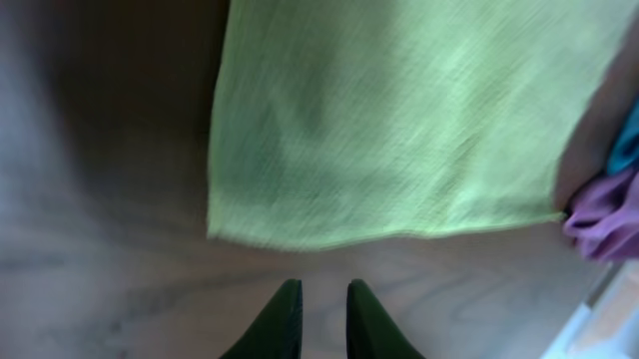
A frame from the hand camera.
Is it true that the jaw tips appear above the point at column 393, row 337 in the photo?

yes

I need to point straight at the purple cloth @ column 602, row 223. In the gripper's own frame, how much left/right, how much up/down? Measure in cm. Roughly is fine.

right: 32 centimeters and down: 13 centimeters

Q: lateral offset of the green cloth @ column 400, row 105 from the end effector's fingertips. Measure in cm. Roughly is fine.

right: 4 centimeters

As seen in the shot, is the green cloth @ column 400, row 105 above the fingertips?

yes

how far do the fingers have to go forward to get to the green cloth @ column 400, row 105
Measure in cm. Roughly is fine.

8 centimeters

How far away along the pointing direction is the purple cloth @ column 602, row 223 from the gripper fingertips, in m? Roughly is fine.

0.24 meters

